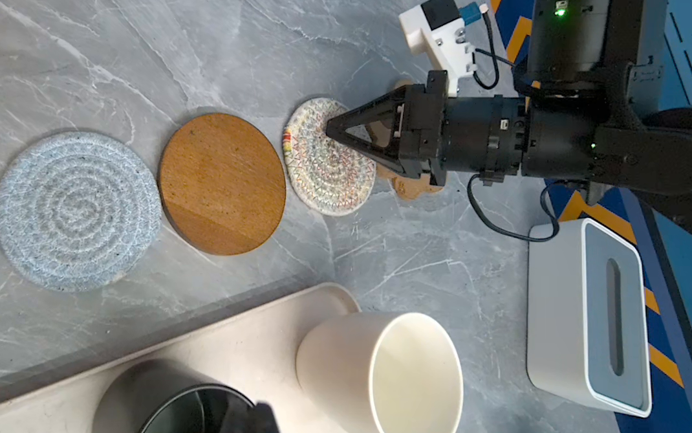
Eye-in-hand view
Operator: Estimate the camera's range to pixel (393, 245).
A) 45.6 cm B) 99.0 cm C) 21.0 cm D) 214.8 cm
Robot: A) 45.6 cm
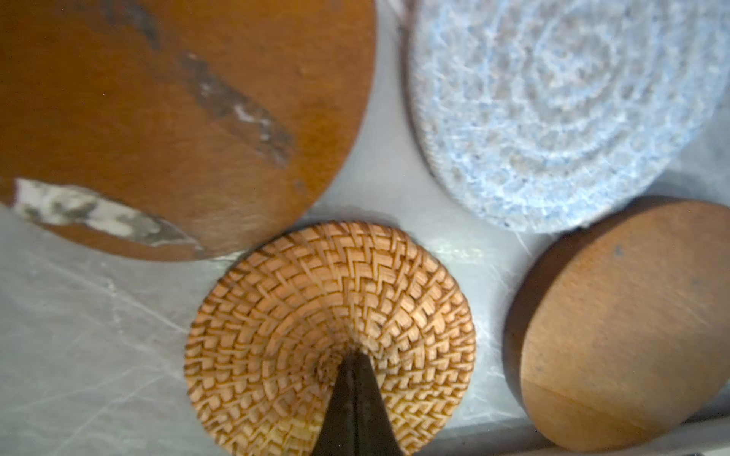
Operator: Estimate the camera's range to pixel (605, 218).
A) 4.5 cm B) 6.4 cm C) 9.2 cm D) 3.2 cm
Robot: C) 9.2 cm
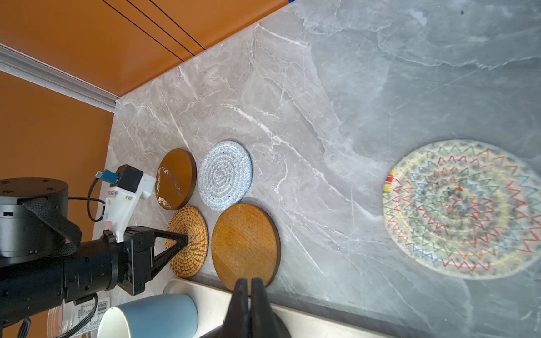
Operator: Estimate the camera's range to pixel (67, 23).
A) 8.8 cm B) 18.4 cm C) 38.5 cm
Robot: C) 38.5 cm
